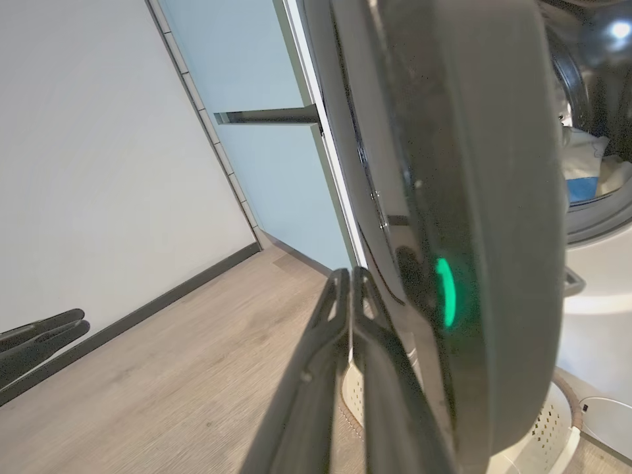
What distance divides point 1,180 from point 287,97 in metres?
0.832

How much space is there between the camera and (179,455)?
0.621 meters

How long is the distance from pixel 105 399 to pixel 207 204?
61.7 cm

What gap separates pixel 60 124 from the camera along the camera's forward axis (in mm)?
917

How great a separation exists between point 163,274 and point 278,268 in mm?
398

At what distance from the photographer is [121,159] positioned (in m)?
0.981

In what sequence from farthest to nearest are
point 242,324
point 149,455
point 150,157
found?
point 150,157, point 242,324, point 149,455

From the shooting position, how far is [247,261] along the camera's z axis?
114.7 centimetres

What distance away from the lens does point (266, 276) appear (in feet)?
3.446

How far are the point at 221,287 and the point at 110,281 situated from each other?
1.103 feet

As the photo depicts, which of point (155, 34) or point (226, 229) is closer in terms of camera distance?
point (155, 34)

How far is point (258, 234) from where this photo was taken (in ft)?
4.093

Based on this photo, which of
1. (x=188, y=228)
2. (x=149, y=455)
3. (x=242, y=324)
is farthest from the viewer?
(x=188, y=228)

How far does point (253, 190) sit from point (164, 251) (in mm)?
405

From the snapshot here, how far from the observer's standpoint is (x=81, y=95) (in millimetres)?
920

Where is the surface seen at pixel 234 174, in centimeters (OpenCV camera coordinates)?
(-26.7, -20.5, 110.0)

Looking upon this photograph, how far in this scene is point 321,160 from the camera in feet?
1.933

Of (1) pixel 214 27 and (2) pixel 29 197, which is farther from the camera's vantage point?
(2) pixel 29 197

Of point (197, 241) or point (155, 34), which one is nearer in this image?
point (155, 34)

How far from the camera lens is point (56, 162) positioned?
926 mm

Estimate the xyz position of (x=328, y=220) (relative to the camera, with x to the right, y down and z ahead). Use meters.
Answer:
(0.026, -0.034, 0.683)

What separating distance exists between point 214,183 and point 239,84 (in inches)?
20.01

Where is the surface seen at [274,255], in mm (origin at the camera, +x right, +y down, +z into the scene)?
(-141, 65, 1150)
